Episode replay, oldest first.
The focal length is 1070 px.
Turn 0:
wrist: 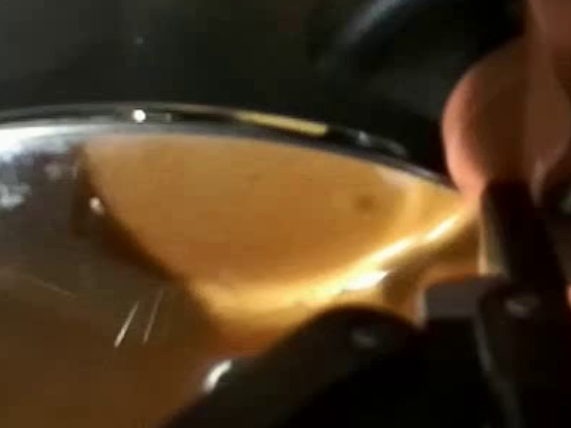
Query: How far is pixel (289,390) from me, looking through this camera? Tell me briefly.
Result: The depth at pixel (289,390) is 11.1 cm.
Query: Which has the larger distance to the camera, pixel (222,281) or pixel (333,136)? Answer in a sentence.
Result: Of pixel (222,281) and pixel (333,136), the one sitting further away is pixel (222,281).
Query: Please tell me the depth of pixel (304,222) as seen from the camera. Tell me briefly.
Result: From the lens, pixel (304,222) is about 36.7 cm away.
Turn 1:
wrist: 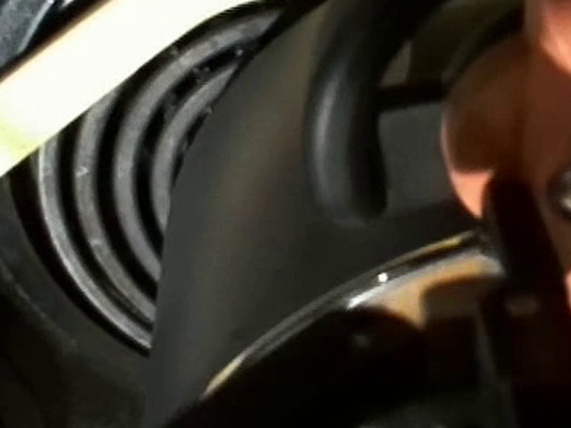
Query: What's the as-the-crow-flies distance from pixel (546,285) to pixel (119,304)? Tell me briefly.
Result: The distance from pixel (546,285) to pixel (119,304) is 26.1 cm.
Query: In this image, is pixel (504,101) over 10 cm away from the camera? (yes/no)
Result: yes
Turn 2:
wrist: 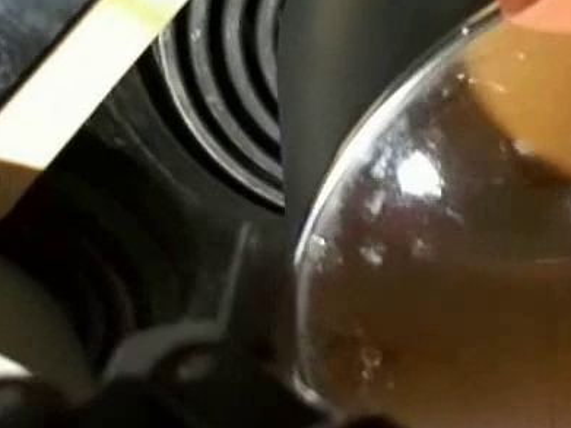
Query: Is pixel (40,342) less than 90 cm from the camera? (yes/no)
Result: yes
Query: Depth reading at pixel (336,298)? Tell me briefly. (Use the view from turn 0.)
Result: Looking through the camera, pixel (336,298) is about 38.2 cm away.
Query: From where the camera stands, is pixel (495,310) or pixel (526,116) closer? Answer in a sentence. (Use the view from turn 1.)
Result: When pixel (495,310) and pixel (526,116) are compared by distance to the camera, the closer is pixel (495,310).
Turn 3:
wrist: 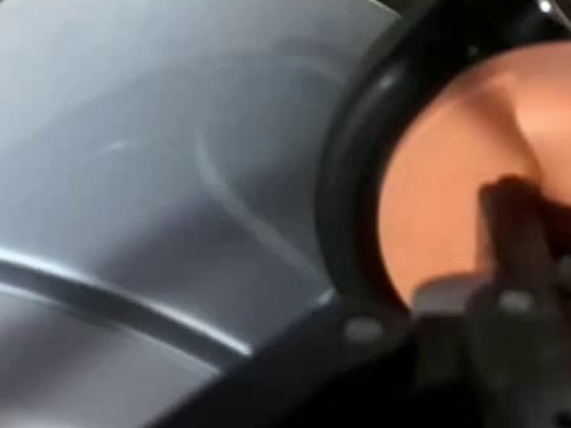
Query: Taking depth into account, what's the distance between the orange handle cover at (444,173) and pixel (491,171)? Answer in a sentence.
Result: The orange handle cover at (444,173) and pixel (491,171) are 0.7 cm apart.
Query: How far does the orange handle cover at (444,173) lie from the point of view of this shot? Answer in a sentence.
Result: The distance between the lens and the orange handle cover at (444,173) is 16.6 cm.
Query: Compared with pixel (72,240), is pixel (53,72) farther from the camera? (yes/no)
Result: yes
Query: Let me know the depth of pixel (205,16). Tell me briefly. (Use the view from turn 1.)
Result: Looking through the camera, pixel (205,16) is about 29.8 cm away.
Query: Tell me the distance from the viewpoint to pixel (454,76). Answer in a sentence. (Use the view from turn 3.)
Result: Relative to the camera, pixel (454,76) sits at a depth of 16.6 cm.
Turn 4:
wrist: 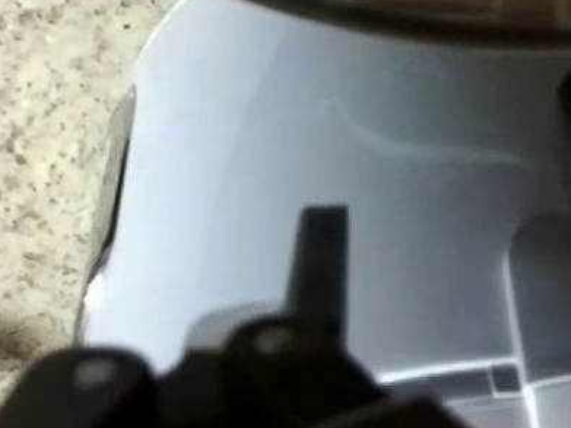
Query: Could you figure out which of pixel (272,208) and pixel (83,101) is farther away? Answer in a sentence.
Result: As for pixel (272,208) and pixel (83,101), the farther away is pixel (83,101).
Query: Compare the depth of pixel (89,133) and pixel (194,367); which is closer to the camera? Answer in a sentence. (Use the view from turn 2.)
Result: For pixel (89,133) versus pixel (194,367), closer to the camera is pixel (194,367).
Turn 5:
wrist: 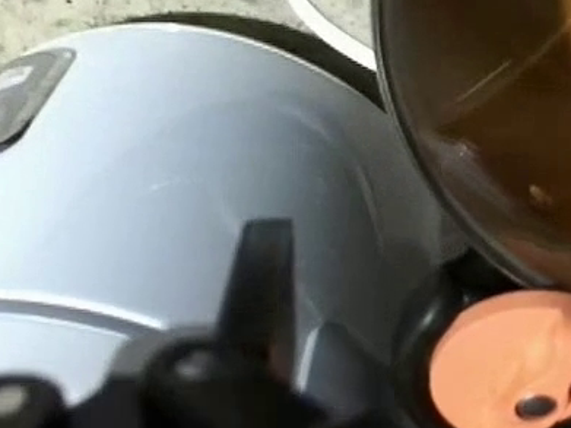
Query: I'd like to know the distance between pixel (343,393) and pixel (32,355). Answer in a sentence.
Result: The real-world distance between pixel (343,393) and pixel (32,355) is approximately 9.4 cm.
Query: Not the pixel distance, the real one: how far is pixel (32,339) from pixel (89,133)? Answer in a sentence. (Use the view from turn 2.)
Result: In the real scene, pixel (32,339) and pixel (89,133) are separated by 8.1 cm, point to point.
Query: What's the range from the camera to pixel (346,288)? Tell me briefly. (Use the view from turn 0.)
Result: The camera sees pixel (346,288) at a depth of 38.1 cm.
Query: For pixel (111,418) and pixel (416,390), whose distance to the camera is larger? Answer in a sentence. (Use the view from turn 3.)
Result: Given pixel (111,418) and pixel (416,390), the farther one from the lens is pixel (111,418).
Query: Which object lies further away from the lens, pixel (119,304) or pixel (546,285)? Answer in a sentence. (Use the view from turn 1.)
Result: Depth comparison of pixel (119,304) and pixel (546,285): the farther is pixel (119,304).
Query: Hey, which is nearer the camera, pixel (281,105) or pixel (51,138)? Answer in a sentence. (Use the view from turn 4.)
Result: Of the two, pixel (281,105) and pixel (51,138), the one nearest the camera is pixel (281,105).
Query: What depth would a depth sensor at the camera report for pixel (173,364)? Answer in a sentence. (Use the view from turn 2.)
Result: Seen from the camera, pixel (173,364) lies at a depth of 11.8 cm.
